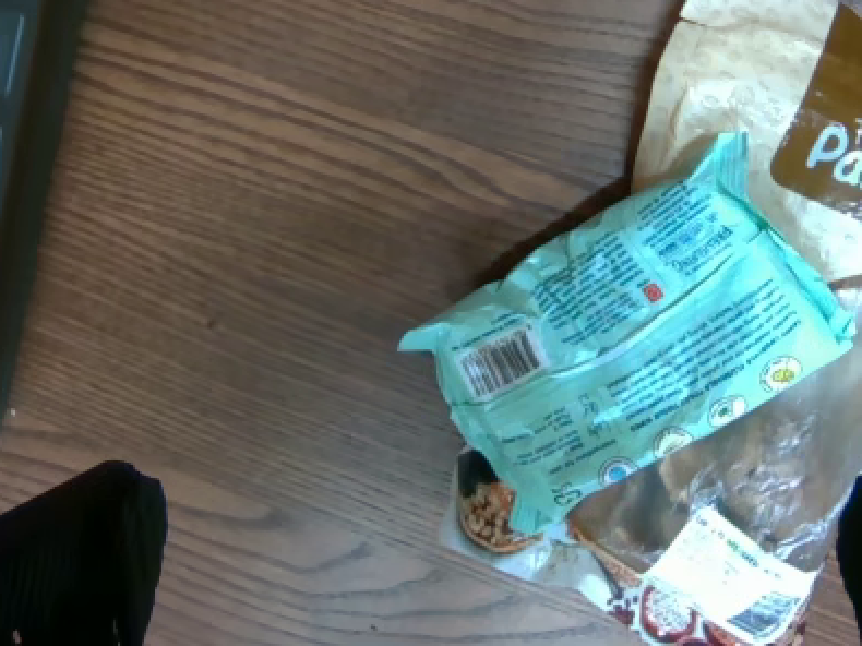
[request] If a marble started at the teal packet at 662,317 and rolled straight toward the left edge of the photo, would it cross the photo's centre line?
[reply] yes
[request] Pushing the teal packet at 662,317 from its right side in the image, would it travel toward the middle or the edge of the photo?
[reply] the middle
